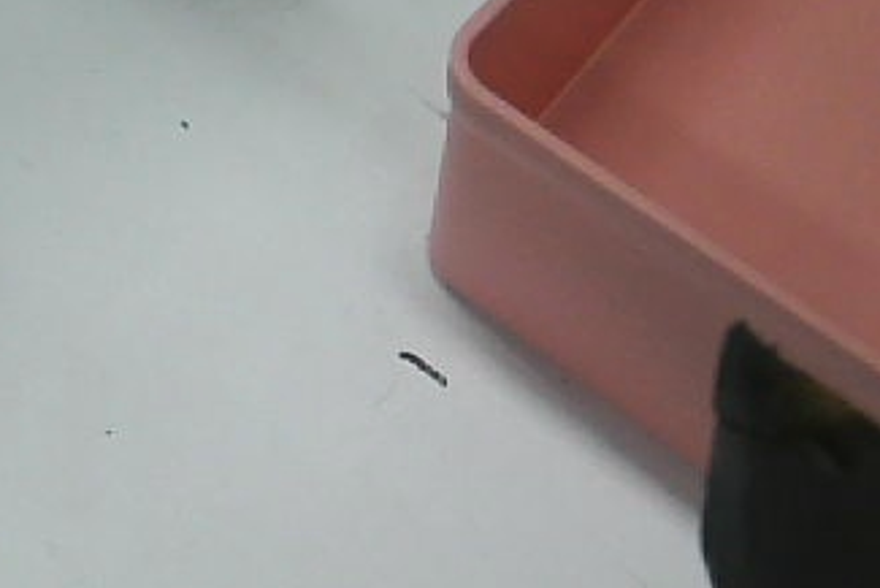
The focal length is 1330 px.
Which side of the fingers is the pink bin seen at (810, 88) on, and how far over? Report lengths in centimetres.

right by 16.4 cm

In the approach direction, what's the distance between the fingertips and the pink bin seen at (810, 88)? Report lengths in centimetres.

29.9 cm

